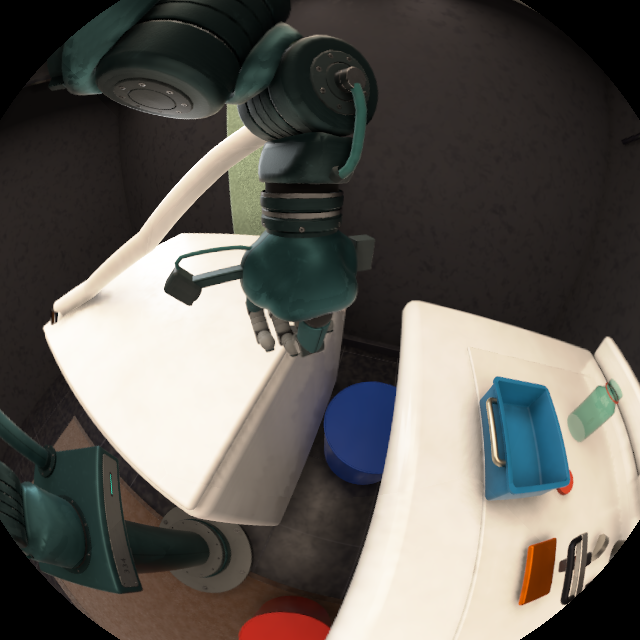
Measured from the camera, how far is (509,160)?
0.650 meters

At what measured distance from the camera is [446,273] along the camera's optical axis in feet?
3.786

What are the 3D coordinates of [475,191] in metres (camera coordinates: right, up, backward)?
(0.788, 0.651, -0.833)

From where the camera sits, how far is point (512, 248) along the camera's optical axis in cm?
90.7

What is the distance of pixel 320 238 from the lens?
0.474 ft

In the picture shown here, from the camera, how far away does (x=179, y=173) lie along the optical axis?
4.073 feet

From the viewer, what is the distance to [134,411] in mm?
280

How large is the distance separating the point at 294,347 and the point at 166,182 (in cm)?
199.6

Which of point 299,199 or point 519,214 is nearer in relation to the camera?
point 299,199

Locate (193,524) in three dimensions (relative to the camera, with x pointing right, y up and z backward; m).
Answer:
(-0.532, -0.859, -0.570)

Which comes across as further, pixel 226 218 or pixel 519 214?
pixel 226 218

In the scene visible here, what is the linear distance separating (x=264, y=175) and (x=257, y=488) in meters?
0.530

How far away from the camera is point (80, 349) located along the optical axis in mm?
364

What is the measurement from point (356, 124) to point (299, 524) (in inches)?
48.07

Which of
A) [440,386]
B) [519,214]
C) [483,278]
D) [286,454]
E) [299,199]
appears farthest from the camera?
[483,278]

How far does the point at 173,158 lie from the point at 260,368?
1.840 meters

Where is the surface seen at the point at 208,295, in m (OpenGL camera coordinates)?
(-0.304, 0.067, -0.566)

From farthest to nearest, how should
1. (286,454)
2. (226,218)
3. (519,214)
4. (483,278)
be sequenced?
(226,218) > (483,278) > (519,214) > (286,454)

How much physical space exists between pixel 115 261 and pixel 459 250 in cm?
150.0

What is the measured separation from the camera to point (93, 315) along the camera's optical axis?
47.8 centimetres

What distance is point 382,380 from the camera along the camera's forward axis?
4.675 ft

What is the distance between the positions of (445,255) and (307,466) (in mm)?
1337
